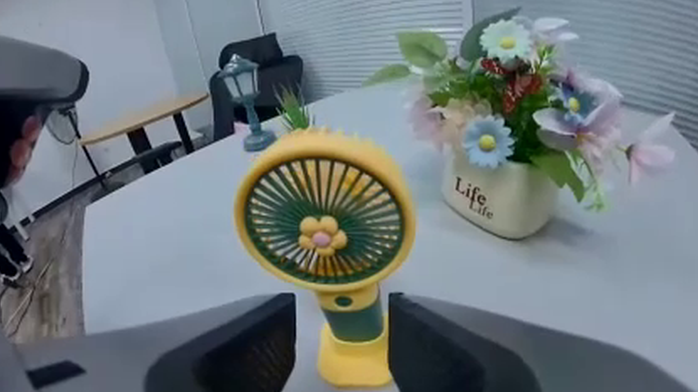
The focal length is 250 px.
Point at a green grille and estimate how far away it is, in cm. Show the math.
Position in the image: (303, 189)
Edge pixels: (244, 221), (402, 221)
Span in pixels = 402 - 244 = 158 px
Real span ~ 6.7 cm
Distance = focal length * real span / span in pixels = 250 * 6.7 / 158 = 10.6 cm
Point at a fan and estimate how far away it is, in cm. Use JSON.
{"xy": [325, 216], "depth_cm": 10.4}
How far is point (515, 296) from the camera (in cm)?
16.8
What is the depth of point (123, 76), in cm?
228.2
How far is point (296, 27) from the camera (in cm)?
114.9
